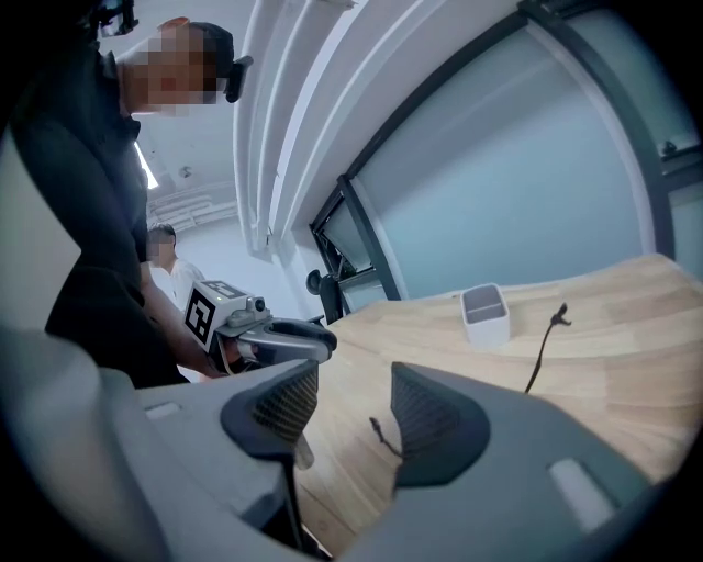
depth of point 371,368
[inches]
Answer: 16.2
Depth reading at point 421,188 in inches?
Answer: 37.2
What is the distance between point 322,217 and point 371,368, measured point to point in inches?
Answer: 71.1
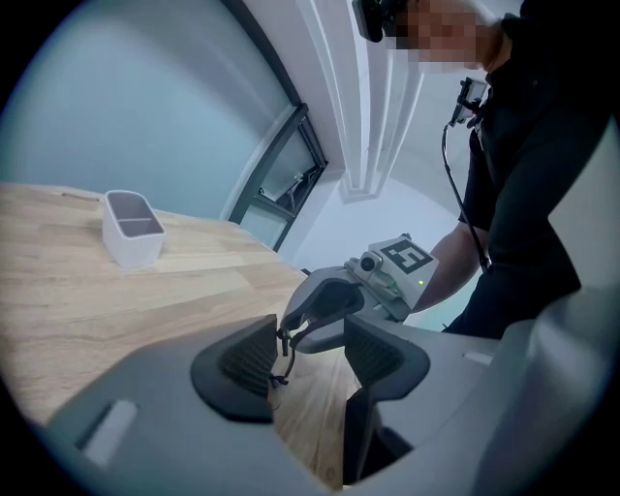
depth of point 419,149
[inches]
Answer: 92.4
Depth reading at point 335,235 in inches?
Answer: 110.0
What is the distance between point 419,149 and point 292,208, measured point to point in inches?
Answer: 119.5
